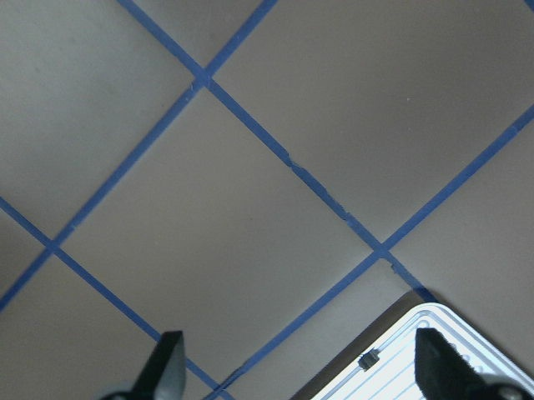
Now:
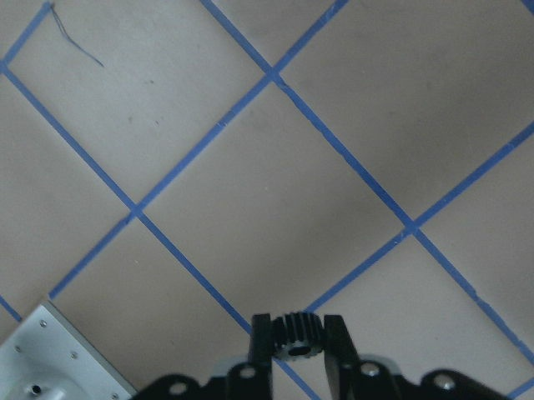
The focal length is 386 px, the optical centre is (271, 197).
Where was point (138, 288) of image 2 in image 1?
out of view
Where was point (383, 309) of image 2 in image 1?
[185, 188]
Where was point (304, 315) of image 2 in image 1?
moved
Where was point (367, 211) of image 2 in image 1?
[146, 59]
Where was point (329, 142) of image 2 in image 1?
out of view
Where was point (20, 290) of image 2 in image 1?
out of view
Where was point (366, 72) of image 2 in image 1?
out of view
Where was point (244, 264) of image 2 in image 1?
[12, 145]
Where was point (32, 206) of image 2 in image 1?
out of view
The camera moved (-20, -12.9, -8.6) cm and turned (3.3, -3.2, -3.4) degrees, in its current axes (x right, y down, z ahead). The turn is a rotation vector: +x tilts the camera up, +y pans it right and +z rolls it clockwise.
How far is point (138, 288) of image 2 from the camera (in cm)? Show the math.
Match in image 1: out of view, so can't triangulate
Depth ≈ 51.5 cm
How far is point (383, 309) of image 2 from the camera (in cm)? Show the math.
Match in image 1: (185, 188)
Lens distortion: small
With the camera's turn undone = (185, 188) rotated by (-3.3, 3.2, 3.4) degrees = (207, 206)
Parallax in x = 207 − 383 = -176 px
Pixels from centre = 207 − 271 = -64 px
Depth = (focal length × move right − pixels from centre × move ahead) ÷ parallax = (386 × (-20) − (-64) × (-8.6)) ÷ (-176) = (-7720 − 550.4) ÷ (-176) = -8270.4 ÷ (-176) = 47.0 cm
